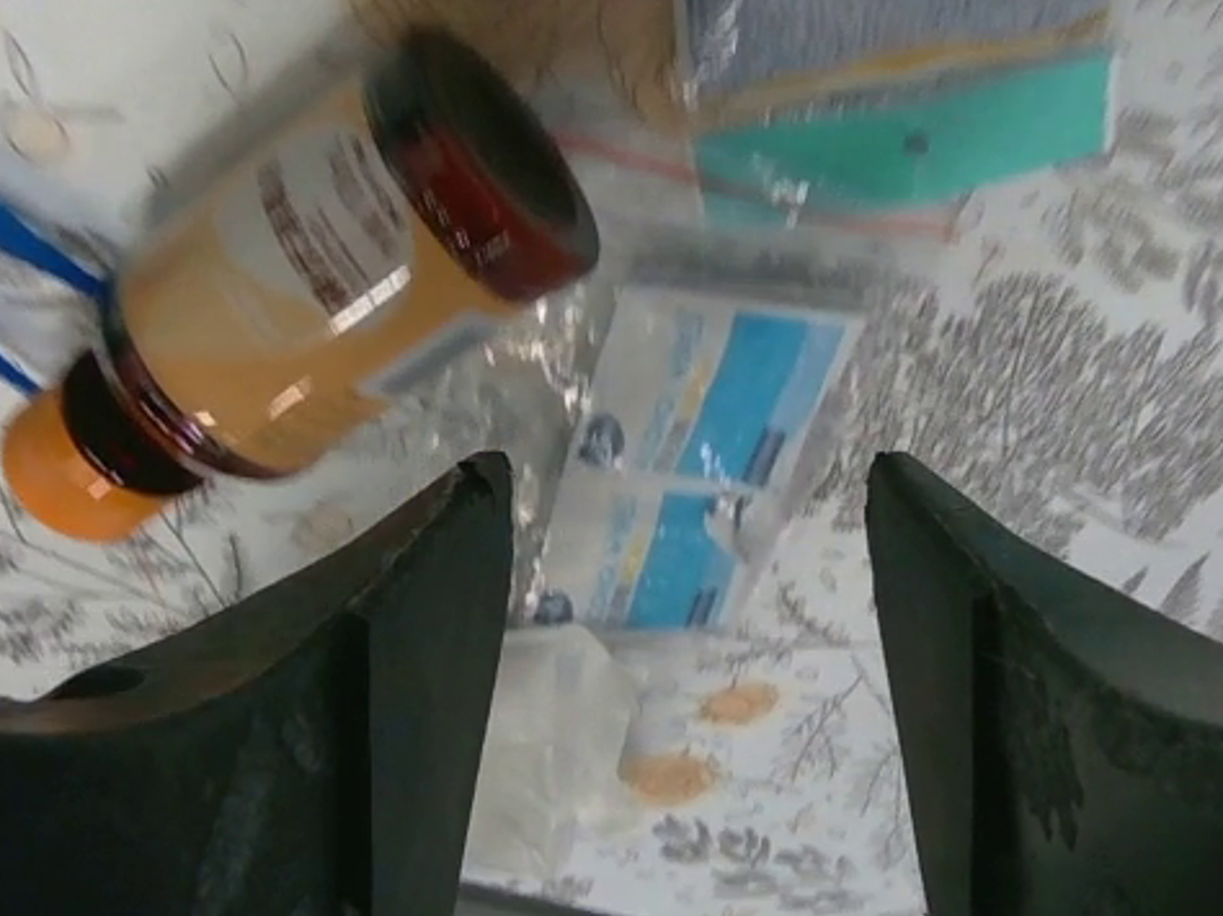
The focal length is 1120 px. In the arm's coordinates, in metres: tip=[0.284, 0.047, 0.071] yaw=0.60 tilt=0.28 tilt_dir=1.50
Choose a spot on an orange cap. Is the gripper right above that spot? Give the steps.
Orange cap: pixel (70, 496)
Where the gripper would land: (623, 208)
Gap right in the image ≈ -0.095 m
Gap up in the image ≈ -0.021 m
Image right, in the arm's axes = (cos(yaw), sin(yaw)) = (cos(0.60), sin(0.60)) = (0.825, 0.565)
Image up, in the arm's axes = (-sin(yaw), cos(yaw)) = (-0.565, 0.825)
Move = gap right * image right + gap up * image up = -0.095 * (0.825, 0.565) + (-0.021) * (-0.565, 0.825) = (-0.067, -0.071) m
Goal = tip + move = (0.284, 0.047) + (-0.067, -0.071) = (0.217, -0.024) m
Length of the move = sqrt((-0.067)^2 + (-0.071)^2) = 0.098 m
Lined up (within 0.02 m)? 0.098 >= 0.02, so no
